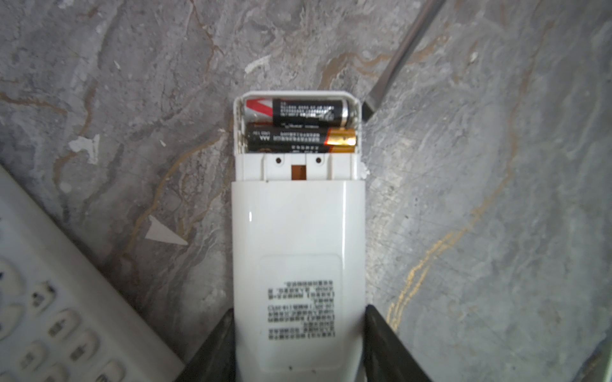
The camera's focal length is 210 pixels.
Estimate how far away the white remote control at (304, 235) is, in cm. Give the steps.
True size ~ 5.1 cm
Edges: (232, 236), (364, 235)
Size in pixels = sqrt((364 - 232)**2 + (236 - 235)**2) = 132 px
Distance from the camera = focal length * true size / size in pixels = 210 * 5.1 / 132 = 8.1 cm
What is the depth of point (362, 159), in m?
0.10
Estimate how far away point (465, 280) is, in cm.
10.3
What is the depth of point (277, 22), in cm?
9.8
